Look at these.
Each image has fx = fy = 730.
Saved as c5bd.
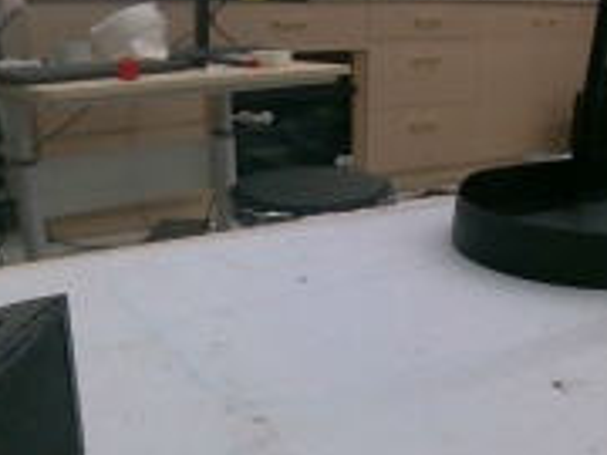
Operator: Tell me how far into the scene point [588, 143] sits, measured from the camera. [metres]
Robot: 0.53
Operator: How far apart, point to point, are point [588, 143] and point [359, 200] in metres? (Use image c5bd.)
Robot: 0.79
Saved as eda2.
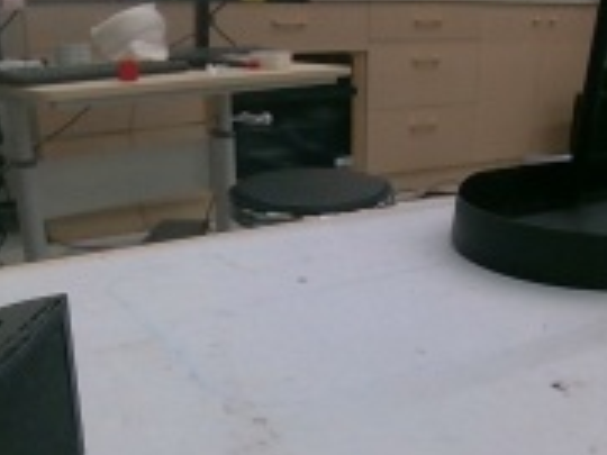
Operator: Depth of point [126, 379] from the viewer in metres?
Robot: 0.28
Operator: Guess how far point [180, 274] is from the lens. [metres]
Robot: 0.40
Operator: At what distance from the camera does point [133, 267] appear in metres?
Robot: 0.41
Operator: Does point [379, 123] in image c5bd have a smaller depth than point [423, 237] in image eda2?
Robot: no
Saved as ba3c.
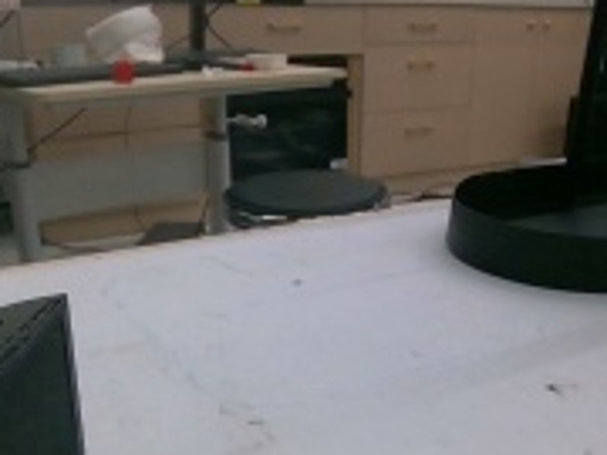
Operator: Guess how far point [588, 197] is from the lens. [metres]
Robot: 0.55
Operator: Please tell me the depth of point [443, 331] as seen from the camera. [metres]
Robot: 0.33
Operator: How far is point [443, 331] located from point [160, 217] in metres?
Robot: 2.30
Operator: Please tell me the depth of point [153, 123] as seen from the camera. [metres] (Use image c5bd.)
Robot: 2.45
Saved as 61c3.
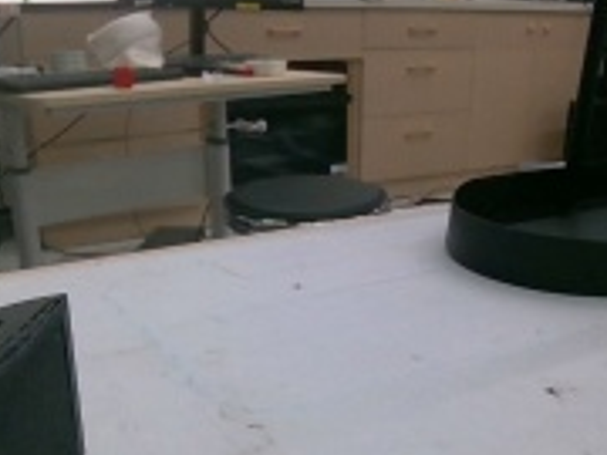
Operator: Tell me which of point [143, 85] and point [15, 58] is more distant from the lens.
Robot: point [15, 58]
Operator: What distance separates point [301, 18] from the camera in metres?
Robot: 2.66
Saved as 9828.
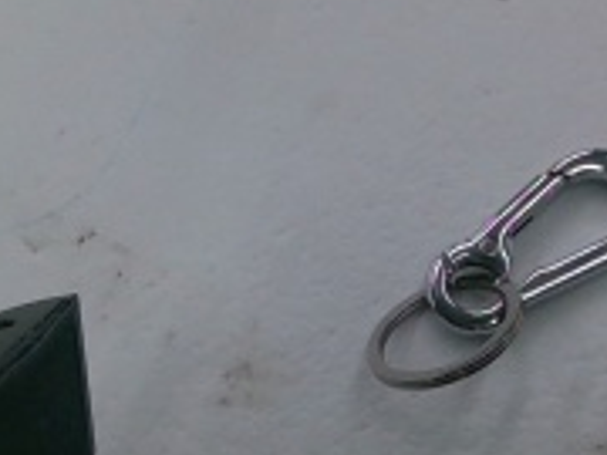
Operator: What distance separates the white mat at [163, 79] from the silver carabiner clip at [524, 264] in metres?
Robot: 0.10
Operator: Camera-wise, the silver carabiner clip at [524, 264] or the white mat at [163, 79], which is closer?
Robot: silver carabiner clip
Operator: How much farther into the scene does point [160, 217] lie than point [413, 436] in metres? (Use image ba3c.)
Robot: 2.32
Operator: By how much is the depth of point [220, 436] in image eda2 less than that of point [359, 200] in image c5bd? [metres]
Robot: 1.07
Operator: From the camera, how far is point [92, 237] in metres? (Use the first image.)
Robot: 2.49
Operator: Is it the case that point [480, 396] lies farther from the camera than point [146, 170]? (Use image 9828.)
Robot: no
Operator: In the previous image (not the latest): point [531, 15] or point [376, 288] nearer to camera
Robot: point [376, 288]
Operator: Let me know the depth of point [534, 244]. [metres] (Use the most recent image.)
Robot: 0.15
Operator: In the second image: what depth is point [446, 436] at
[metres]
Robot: 0.24
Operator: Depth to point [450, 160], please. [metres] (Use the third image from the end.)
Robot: 3.17
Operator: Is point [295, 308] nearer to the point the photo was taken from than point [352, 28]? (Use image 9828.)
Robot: yes
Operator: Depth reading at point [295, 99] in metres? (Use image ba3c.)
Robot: 2.78
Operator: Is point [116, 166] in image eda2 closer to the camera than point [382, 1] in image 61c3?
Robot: yes
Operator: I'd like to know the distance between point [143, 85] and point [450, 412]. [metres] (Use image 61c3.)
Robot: 1.40
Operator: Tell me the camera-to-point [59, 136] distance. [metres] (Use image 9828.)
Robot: 0.19
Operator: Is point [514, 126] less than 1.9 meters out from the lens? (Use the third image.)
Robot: no
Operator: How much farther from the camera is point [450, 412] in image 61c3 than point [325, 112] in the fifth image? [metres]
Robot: 0.09
